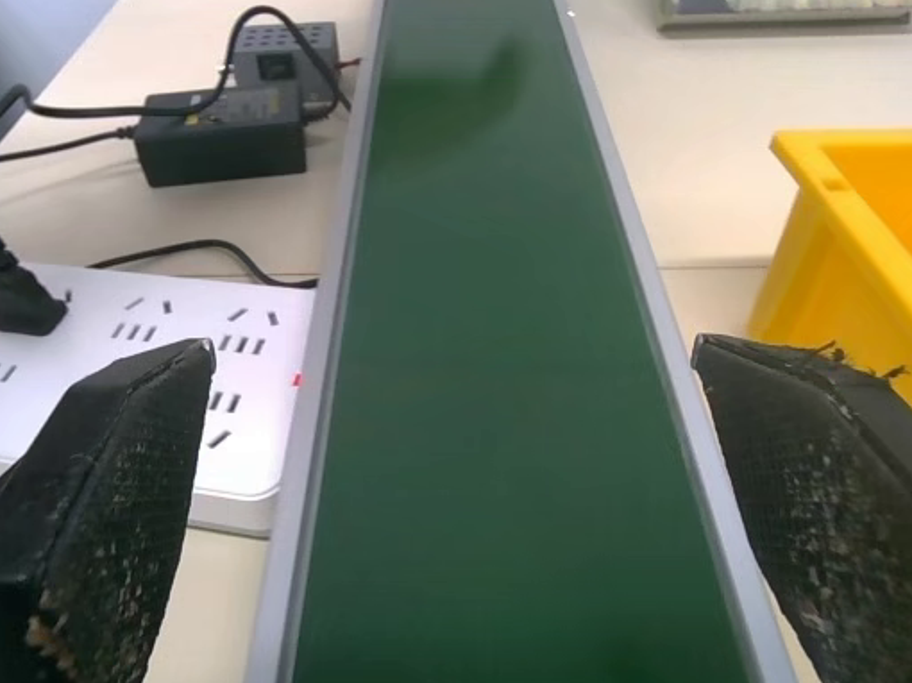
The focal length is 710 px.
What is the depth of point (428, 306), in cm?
19.3
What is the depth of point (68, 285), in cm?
28.2
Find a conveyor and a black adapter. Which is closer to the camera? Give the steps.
Conveyor: at (508, 542), depth: about 14.1 cm
Black adapter: at (249, 133), depth: about 36.7 cm
Compare the depths: 14.1 < 36.7
Closer: conveyor
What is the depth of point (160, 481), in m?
0.080
